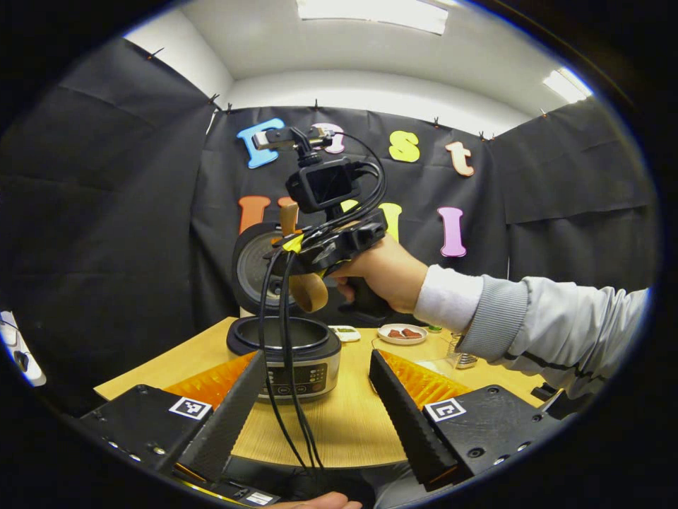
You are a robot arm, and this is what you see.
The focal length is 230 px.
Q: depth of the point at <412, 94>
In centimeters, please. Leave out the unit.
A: 125.4
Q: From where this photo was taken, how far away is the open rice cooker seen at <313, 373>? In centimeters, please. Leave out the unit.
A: 33.2
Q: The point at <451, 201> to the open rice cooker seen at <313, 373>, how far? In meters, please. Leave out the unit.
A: 1.133
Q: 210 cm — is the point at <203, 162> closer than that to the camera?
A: Yes
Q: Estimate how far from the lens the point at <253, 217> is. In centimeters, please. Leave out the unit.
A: 97.0
